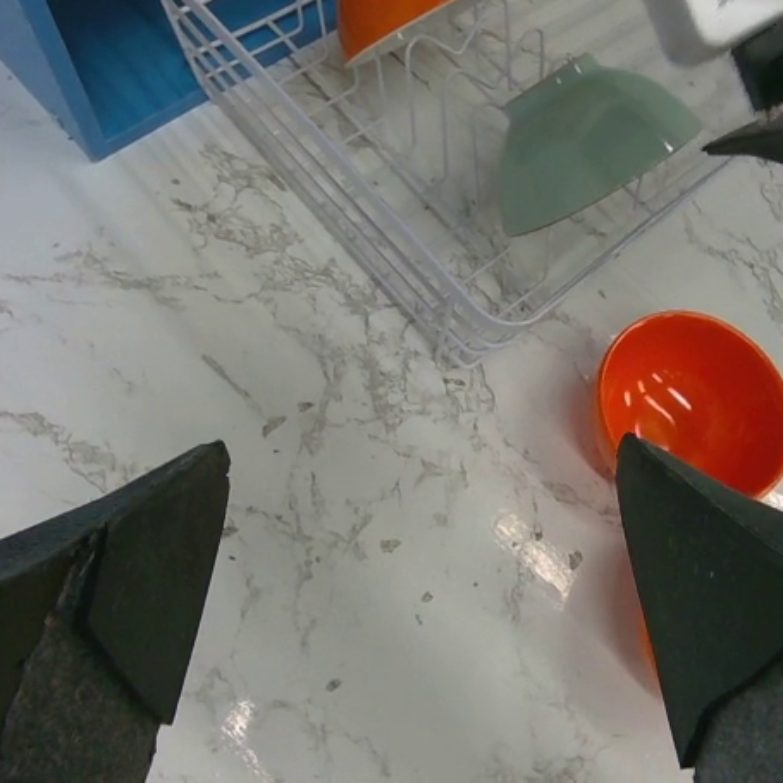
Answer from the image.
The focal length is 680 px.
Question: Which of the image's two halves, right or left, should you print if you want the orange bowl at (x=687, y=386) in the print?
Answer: right

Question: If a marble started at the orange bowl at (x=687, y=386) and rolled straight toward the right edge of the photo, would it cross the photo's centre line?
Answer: no

